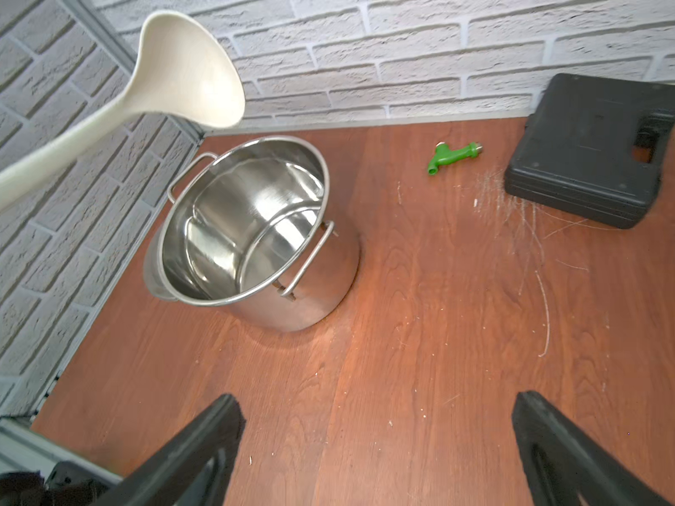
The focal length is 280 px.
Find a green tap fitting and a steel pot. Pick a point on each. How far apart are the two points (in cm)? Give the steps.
Green tap fitting: pixel (445, 157), depth ≈ 54.9 cm
Steel pot: pixel (257, 250), depth ≈ 56.6 cm
Difference in the image plane ≈ 40.7 cm
Depth difference = 56.6 - 54.9 = 1.7 cm
Straight-line distance = √(difference in the image plane² + depth difference²) = √(40.7² + 1.7²) = 40.7 cm
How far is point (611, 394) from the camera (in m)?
0.34
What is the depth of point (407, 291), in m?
0.46
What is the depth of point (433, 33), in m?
0.52
